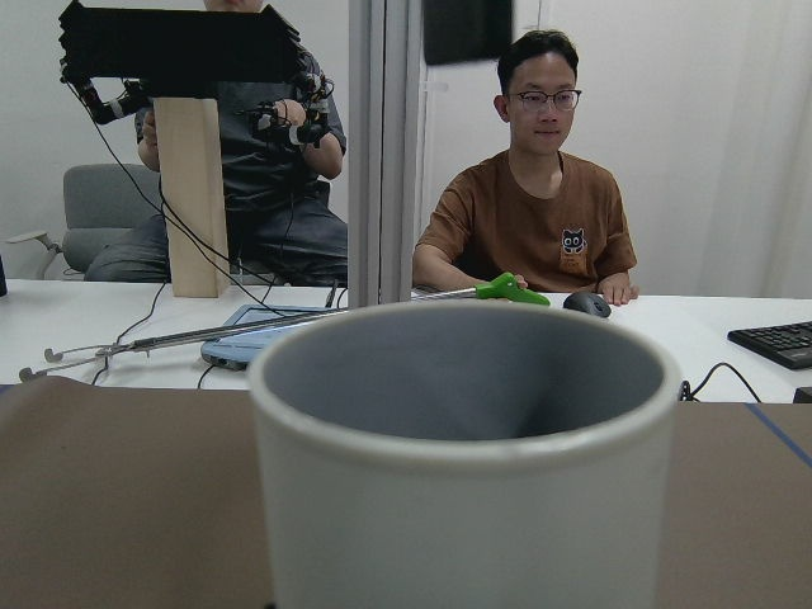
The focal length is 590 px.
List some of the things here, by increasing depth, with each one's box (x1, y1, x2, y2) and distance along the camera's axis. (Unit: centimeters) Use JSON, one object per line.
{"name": "white cup", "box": [249, 301, 680, 609], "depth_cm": 8.2}
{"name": "black keyboard", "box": [727, 321, 812, 369], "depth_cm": 101.8}
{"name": "green handled grabber tool", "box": [412, 273, 551, 306], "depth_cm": 103.8}
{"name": "wooden block", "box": [155, 98, 230, 297], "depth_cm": 111.6}
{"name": "black computer mouse", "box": [563, 292, 610, 318], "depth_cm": 118.0}
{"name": "gray office chair", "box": [9, 164, 160, 279], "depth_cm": 227.6}

